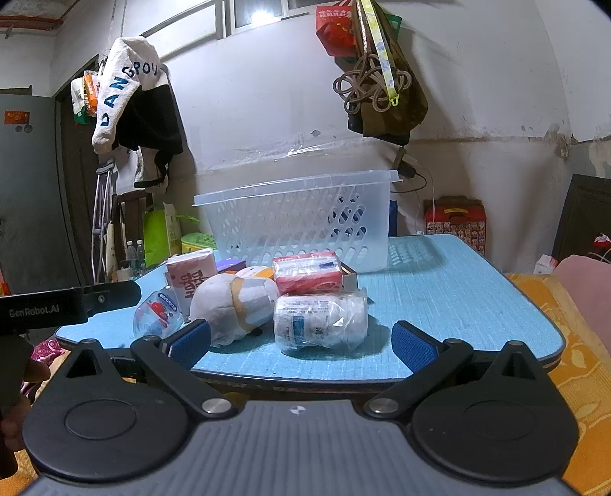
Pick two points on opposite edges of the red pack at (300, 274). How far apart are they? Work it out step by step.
Physical size ≈ 5.5 cm
Edge pixels: (273, 277), (342, 270)
Apparent size = √((342 - 273)² + (277 - 270)²) = 69 px
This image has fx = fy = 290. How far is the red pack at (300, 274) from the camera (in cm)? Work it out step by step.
Distance = focal length × physical size / apparent size = 290 × 5.5 / 69 = 23.1 cm
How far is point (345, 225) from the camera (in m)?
0.347
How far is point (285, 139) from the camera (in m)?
1.154
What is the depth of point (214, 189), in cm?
130.4
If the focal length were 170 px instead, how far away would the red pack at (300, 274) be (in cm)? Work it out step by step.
Distance = focal length × physical size / apparent size = 170 × 5.5 / 69 = 13.6 cm
